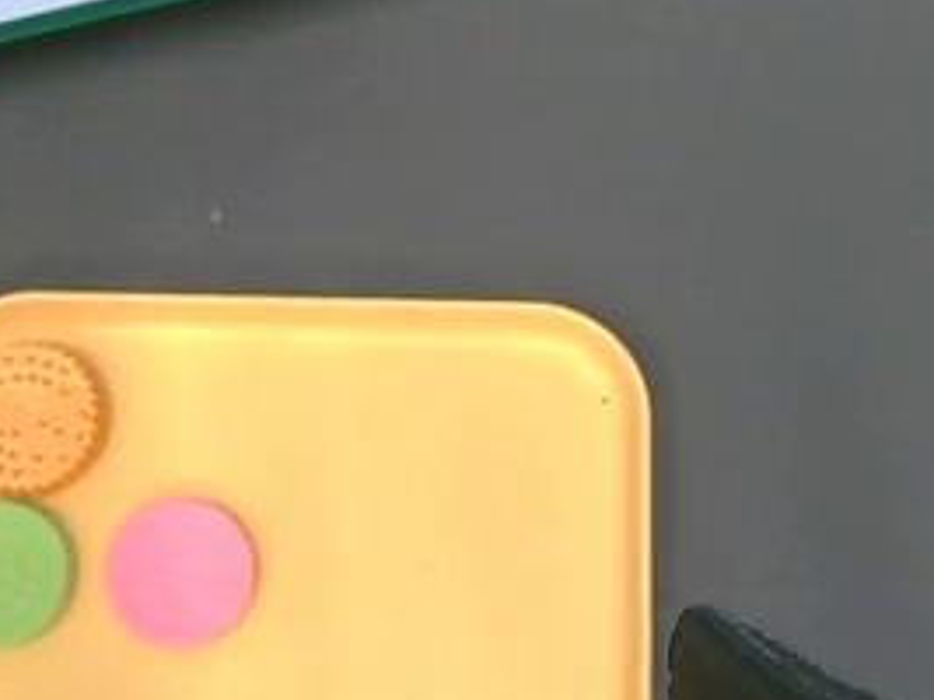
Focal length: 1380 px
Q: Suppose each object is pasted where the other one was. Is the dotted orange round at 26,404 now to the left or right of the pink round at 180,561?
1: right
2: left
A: 1
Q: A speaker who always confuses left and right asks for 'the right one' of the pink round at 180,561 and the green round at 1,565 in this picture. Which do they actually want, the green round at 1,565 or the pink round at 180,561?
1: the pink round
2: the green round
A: 2
